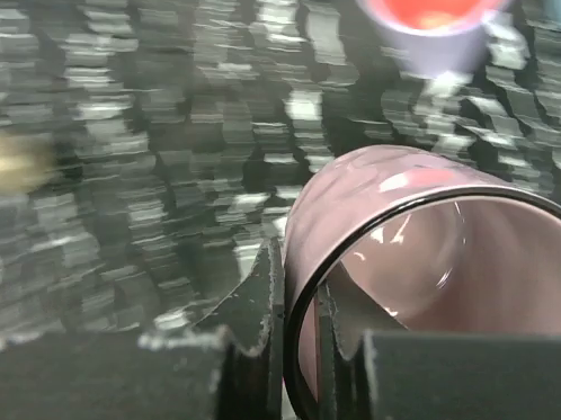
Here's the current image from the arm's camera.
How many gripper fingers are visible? Two
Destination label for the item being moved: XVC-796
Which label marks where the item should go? XVC-796
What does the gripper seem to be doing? Gripping a cup by its rim
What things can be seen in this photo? A gripper, a pinkish cup, a pale container with red inside, and a blurry tan object are on a dark, streaky surface.
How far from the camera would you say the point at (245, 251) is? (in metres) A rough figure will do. around 0.43m
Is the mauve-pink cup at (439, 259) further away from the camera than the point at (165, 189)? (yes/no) no
